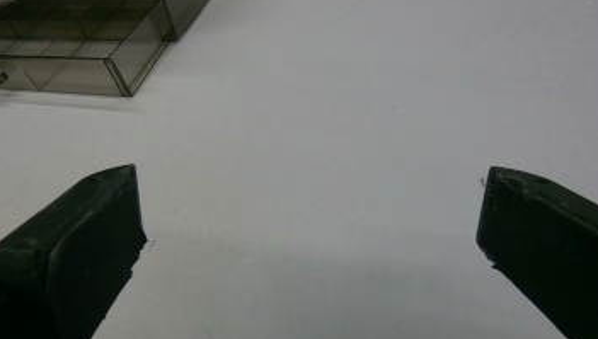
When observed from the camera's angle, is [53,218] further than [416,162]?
No

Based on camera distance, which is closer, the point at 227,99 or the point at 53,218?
the point at 53,218

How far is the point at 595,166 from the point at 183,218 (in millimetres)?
194

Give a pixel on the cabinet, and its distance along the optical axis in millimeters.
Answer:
(75,4), 289 millimeters

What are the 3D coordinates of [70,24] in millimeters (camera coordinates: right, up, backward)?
(-199, 126, -305)

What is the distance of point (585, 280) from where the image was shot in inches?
2.71

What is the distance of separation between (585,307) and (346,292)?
0.086 m

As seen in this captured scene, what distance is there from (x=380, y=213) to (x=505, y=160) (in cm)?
6.9

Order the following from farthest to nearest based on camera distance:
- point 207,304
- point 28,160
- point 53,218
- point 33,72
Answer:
point 33,72, point 28,160, point 207,304, point 53,218

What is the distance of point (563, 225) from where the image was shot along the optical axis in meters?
0.072

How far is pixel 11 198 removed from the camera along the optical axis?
0.624 feet

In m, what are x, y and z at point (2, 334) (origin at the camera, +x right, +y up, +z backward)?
(-0.045, -0.025, -0.054)

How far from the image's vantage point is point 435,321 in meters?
0.138

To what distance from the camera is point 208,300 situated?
0.147 m

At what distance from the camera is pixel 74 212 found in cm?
6.4

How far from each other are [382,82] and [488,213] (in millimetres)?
154

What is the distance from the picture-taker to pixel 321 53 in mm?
260

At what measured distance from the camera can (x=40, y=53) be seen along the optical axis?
0.293m
